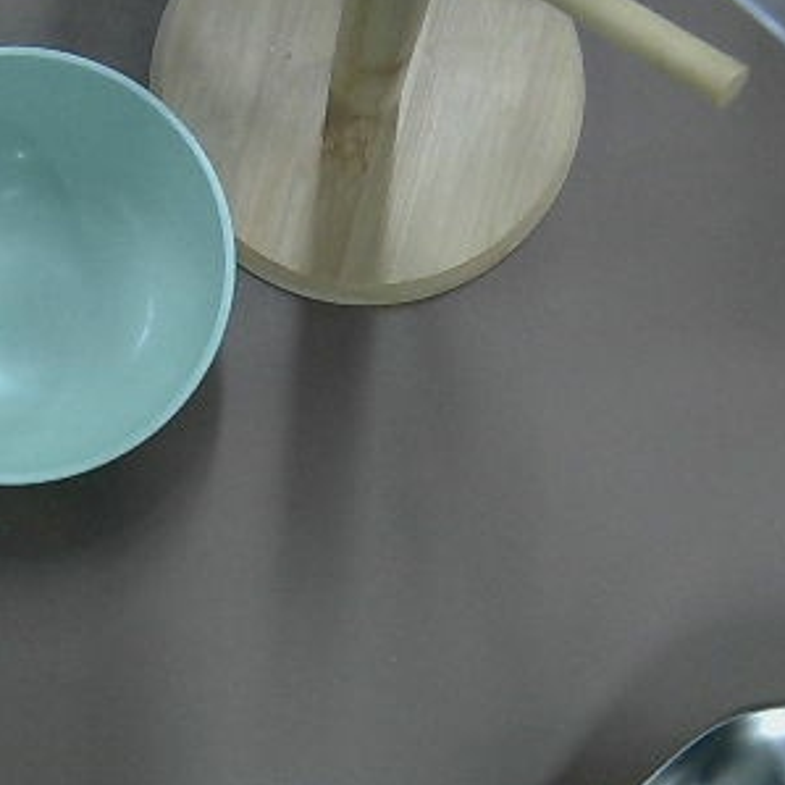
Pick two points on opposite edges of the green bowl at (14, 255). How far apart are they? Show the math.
Real size ~ 13.3 cm
Opposite edges: (10, 48), (10, 481)
Apparent size = 481 - 48 = 433 px
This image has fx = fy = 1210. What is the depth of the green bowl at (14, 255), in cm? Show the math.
Distance = focal length * real size / apparent size = 1210 * 13.3 / 433 = 37.2 cm
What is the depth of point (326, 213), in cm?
41.4
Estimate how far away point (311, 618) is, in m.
0.414
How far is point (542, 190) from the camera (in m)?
0.416
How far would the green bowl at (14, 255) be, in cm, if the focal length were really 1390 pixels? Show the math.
Distance = focal length * real size / apparent size = 1390 * 13.3 / 433 = 42.7 cm
